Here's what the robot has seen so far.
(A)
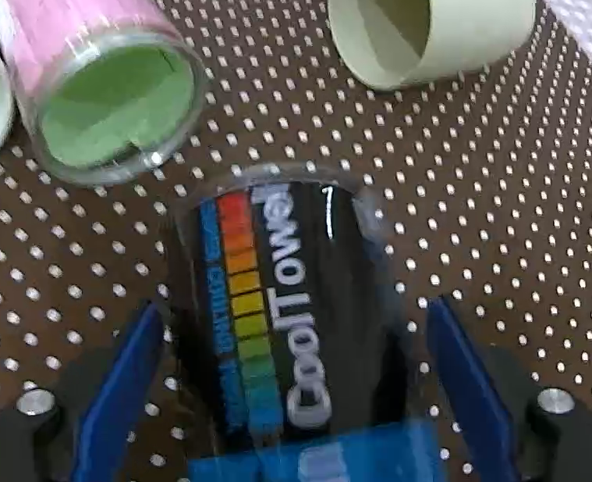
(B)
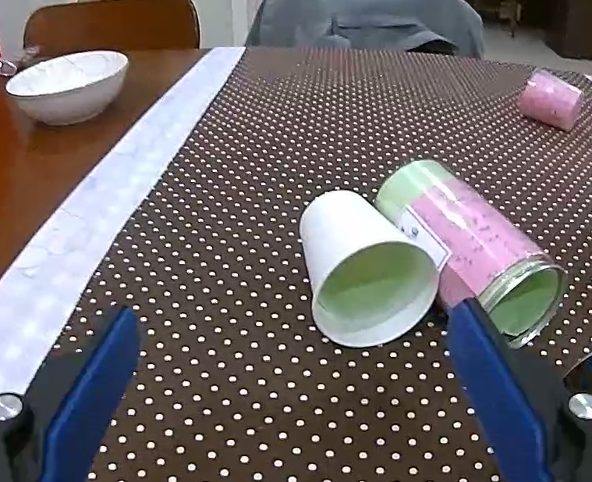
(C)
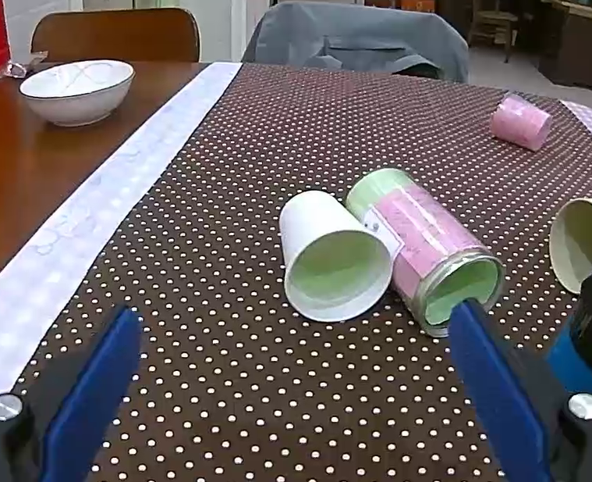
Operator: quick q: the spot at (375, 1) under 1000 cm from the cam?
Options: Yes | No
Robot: Yes
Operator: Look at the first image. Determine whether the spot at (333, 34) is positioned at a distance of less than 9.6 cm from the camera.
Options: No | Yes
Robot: No
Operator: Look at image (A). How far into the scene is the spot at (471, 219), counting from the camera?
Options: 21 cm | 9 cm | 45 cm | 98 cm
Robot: 21 cm
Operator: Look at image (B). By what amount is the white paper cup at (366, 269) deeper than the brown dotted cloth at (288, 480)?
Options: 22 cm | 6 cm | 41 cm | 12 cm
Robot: 6 cm
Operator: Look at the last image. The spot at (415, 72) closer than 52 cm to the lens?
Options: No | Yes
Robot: No
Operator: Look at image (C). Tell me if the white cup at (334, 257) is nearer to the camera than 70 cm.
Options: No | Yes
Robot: Yes
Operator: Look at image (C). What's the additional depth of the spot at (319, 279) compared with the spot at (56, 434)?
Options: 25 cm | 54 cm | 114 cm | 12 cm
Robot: 25 cm
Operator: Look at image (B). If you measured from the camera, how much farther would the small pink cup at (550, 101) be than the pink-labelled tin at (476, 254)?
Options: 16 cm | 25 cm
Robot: 25 cm
